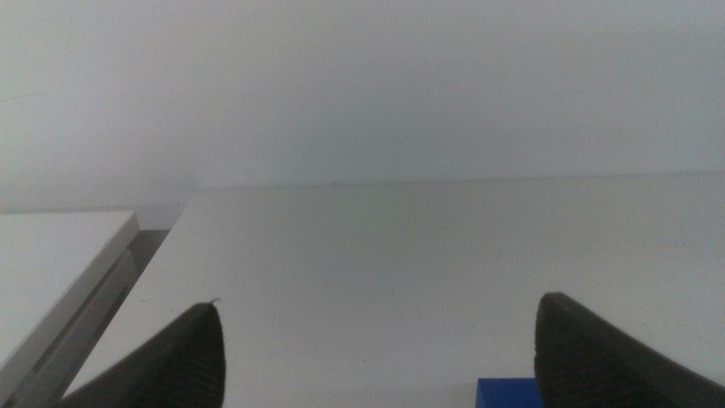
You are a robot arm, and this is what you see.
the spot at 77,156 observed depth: 62.2 centimeters
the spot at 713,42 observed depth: 56.7 centimeters
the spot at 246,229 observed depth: 54.9 centimeters
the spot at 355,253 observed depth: 49.8 centimeters
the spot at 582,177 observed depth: 64.0 centimeters
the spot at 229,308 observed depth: 42.6 centimeters
